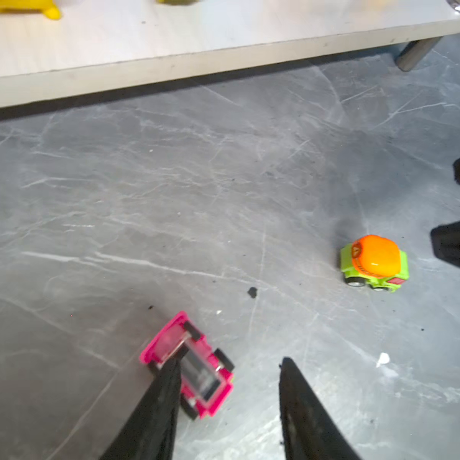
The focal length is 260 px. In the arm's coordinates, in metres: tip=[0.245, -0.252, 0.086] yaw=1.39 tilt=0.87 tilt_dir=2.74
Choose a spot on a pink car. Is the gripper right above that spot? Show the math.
Pink car: at (189, 368)
Spot straight below the gripper: (206, 362)
Offset right in the picture ≈ -0.009 m
Offset up in the picture ≈ -0.003 m
Picture right, in the arm's axes = (cos(yaw), sin(yaw)) = (cos(1.39), sin(1.39)) = (0.180, 0.984)
Picture up, in the arm's axes = (-sin(yaw), cos(yaw)) = (-0.984, 0.180)
Move = offset right · picture right + offset up · picture up = -0.009 · (0.180, 0.984) + (-0.003) · (-0.984, 0.180) = (0.001, -0.009) m
Target = tip + move = (0.245, -0.252) + (0.001, -0.009) = (0.246, -0.261) m
Length of the move = √(0.001² + (-0.009)²) = 0.009 m
Lined up (within 0.02 m)? 0.009 < 0.02, so yes
